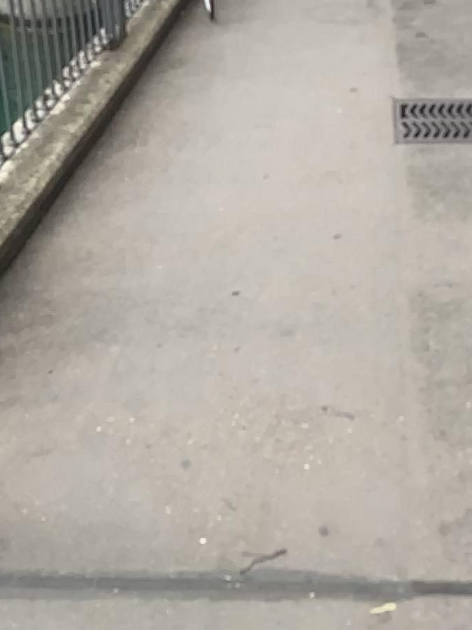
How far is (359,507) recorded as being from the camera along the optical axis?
2.37m

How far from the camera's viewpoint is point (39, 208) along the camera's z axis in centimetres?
388

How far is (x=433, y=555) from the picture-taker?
87.8 inches

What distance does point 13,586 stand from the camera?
2.22 meters

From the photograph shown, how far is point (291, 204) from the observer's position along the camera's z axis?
12.5ft

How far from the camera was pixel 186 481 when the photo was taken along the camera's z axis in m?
2.48

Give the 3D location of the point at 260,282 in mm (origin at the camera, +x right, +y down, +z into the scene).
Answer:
(71, -97, 3294)

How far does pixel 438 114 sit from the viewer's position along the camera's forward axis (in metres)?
4.51

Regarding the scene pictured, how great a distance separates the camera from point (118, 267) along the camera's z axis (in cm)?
344

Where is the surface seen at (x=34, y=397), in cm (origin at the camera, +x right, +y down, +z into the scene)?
(-50, 20, 280)

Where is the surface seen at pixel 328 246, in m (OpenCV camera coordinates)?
(0.29, -0.22, 3.49)

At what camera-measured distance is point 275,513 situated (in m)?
2.37
